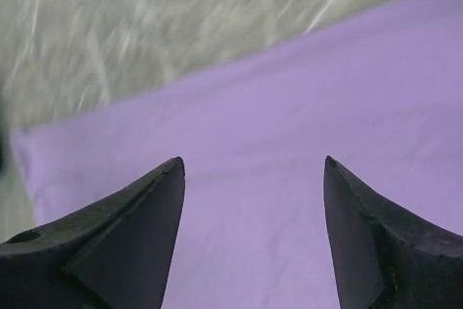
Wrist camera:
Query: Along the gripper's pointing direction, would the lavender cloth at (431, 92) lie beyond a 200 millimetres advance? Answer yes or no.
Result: No
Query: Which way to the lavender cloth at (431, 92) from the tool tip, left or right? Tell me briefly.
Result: That's right.
